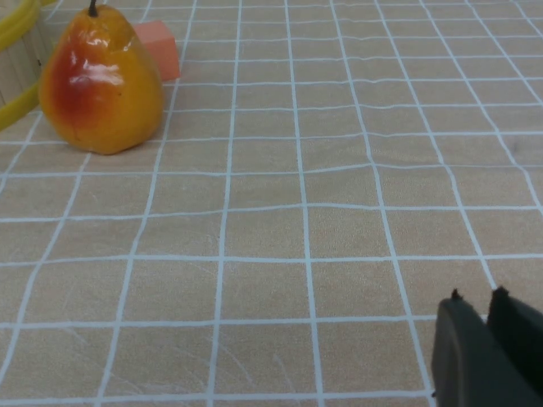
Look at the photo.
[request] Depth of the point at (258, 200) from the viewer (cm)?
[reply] 32.4 cm.
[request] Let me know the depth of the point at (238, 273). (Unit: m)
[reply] 0.280 m.
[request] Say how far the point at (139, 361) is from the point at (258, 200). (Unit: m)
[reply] 0.125 m.
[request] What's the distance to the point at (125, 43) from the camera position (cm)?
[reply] 32.5 cm.
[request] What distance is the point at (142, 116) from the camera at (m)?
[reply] 0.341 m.
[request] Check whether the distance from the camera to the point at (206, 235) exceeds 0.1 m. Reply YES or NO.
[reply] YES.
